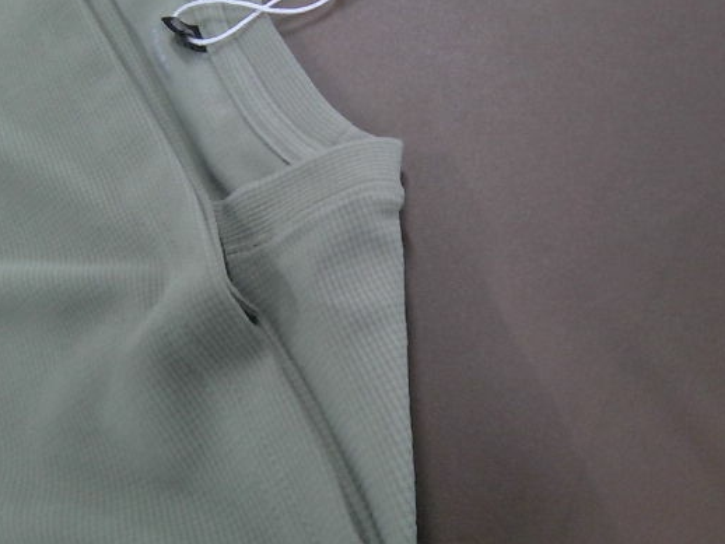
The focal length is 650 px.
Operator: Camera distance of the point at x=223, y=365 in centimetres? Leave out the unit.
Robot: 20.1
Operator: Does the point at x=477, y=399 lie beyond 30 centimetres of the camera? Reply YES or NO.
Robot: NO.
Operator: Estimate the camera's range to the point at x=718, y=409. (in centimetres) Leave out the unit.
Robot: 18.0
